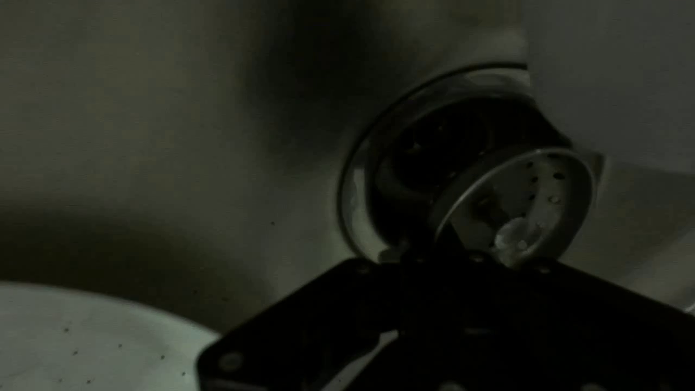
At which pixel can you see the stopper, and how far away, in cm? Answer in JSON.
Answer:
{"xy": [516, 206], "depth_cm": 16.0}

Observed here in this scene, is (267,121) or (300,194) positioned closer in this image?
(267,121)

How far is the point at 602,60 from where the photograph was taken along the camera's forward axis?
0.279ft

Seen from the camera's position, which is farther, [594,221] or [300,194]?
[594,221]

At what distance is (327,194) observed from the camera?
0.160m

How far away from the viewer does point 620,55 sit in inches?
3.20

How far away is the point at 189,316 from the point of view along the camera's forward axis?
19.4 cm

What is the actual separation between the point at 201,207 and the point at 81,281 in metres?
0.067

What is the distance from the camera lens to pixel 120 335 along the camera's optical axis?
17.6 cm

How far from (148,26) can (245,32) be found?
1.05 inches

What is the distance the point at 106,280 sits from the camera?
0.172m

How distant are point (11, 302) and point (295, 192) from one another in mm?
110

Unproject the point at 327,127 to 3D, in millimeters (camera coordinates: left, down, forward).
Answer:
(8, -25, 142)

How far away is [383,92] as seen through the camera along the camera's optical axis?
0.446ft

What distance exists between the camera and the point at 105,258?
16.5cm

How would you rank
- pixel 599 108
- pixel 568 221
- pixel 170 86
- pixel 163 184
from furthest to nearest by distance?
1. pixel 568 221
2. pixel 163 184
3. pixel 170 86
4. pixel 599 108

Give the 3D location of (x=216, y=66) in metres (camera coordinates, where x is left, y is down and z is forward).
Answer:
(0.041, -0.040, 0.123)

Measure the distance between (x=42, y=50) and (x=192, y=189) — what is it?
0.197ft

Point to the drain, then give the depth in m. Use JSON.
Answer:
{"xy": [357, 206], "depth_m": 0.163}
